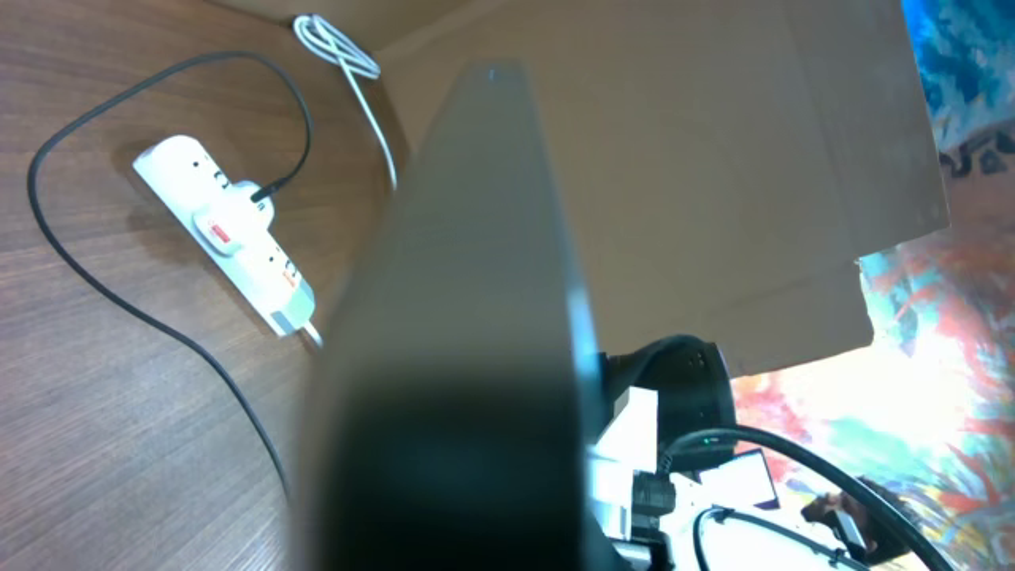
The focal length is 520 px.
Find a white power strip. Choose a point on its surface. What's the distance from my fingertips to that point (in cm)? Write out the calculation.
Where the fingertips would meet: at (503, 469), depth ≈ 9.5 cm
White power strip: at (216, 213), depth ≈ 43.1 cm
Forward = object depth - fingertip depth = 43.1 - 9.5 = 33.6 cm
Right of the fingertips ≈ -24.5 cm
Down from the fingertips ≈ -9.6 cm
Straight-line distance = √(forward² + right² + down²) = √(33.6² + (-24.5)² + (-9.6)²) = 42.7 cm
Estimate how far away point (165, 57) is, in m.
0.487
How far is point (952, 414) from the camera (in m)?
2.116
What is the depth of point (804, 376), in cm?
219.8
